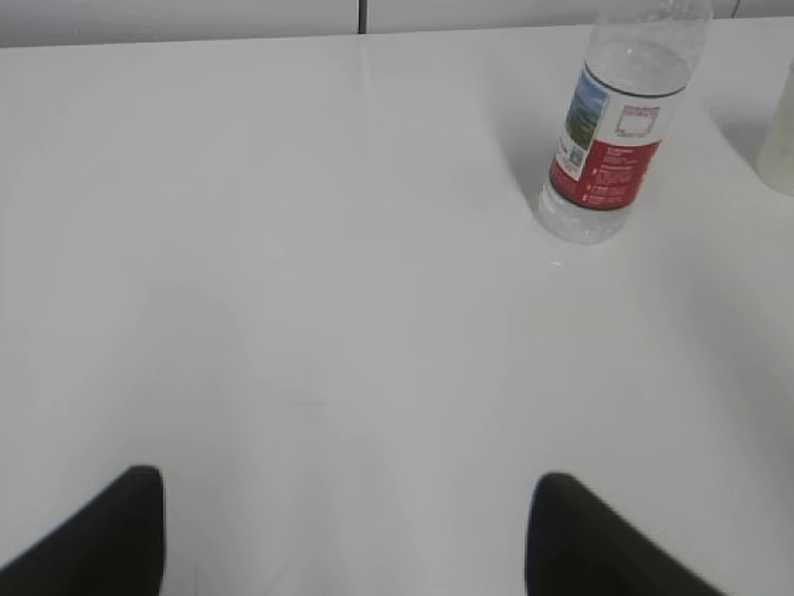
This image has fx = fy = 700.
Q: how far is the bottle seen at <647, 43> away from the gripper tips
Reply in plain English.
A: The straight-line distance between the gripper tips and the bottle seen at <647, 43> is 0.357 m.
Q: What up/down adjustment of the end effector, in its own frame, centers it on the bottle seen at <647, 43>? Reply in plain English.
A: The up/down offset of the bottle seen at <647, 43> from the tool axis, in the gripper's frame, is 0.074 m up.
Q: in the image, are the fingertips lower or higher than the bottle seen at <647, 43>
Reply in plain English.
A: In the image, the fingertips appear lower than the bottle seen at <647, 43>.
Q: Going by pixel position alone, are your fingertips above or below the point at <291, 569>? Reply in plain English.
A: The fingertips appear above the point at <291, 569> in the frame.
